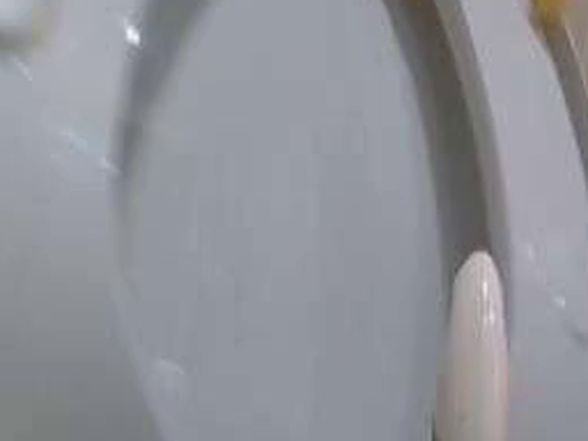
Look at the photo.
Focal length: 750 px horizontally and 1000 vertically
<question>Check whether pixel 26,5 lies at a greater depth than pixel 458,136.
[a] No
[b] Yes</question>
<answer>a</answer>
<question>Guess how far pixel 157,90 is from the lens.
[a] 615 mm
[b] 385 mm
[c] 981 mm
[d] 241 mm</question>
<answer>b</answer>
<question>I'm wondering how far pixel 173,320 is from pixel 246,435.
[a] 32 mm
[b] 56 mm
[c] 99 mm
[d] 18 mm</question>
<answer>b</answer>
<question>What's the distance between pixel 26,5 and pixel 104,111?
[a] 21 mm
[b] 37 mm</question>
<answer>b</answer>
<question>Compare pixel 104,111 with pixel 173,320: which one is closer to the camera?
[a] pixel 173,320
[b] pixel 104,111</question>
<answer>b</answer>
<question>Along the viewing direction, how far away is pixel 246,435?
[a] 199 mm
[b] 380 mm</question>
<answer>b</answer>
